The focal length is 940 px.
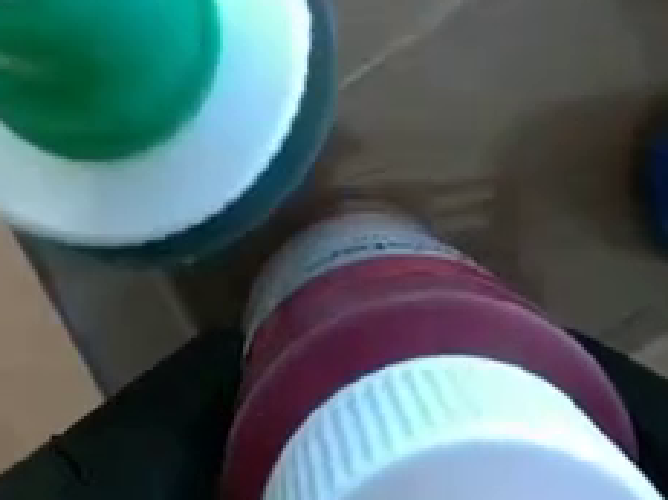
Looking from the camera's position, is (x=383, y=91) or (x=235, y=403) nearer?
(x=235, y=403)

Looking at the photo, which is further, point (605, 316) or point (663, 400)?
point (605, 316)

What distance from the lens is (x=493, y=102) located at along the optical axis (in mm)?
162

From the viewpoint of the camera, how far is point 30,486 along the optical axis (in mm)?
68

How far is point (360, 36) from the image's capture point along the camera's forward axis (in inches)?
6.24

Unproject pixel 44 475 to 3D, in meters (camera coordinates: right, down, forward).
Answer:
(-0.022, 0.017, 0.069)

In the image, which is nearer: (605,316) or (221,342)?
(221,342)

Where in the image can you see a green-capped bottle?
(91, 21)

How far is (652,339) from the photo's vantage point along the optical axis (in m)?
0.17

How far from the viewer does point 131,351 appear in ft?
0.52

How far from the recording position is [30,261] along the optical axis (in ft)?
0.51

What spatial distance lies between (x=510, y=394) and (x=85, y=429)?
0.04 m

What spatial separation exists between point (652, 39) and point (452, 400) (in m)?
0.12

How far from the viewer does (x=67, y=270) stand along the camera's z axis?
15.5 centimetres

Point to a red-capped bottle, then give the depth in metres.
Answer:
(443, 486), 0.058 metres

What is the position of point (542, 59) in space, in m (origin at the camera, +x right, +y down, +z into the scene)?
(0.036, -0.033, 0.162)

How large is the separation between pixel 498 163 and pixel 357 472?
11.2cm

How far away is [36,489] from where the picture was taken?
6.7cm

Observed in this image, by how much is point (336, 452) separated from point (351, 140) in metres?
0.10
